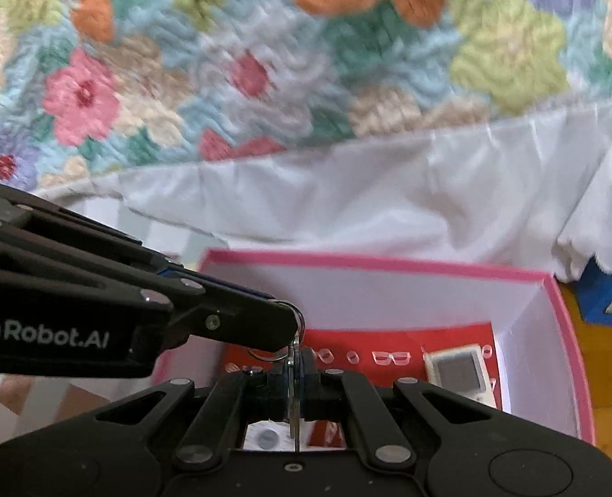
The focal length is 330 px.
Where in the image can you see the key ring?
[267, 353]

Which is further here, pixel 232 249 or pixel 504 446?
pixel 232 249

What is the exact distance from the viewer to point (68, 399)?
0.267 meters

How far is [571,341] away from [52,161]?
655 millimetres

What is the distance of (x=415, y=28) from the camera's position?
0.209 metres

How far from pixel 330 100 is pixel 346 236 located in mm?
152

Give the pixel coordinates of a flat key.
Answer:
(294, 419)

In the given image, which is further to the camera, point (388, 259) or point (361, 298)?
point (361, 298)

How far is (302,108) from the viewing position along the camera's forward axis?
27.6cm

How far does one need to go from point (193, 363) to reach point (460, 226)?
279 mm

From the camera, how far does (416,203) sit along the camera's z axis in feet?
1.090

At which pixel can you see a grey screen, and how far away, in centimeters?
(459, 372), 24.1 centimeters

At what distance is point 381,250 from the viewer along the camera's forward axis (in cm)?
34.3

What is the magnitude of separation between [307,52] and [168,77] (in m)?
0.164

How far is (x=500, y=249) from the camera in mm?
299

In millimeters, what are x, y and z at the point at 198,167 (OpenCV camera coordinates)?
(-124, -96, 370)

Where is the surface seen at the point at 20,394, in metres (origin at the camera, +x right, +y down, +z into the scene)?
(-0.346, 0.167, 0.264)

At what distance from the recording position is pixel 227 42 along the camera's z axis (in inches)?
9.36

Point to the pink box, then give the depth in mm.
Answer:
[365,262], 247 mm

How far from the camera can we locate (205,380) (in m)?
0.243

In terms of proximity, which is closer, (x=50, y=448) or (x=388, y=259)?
(x=50, y=448)
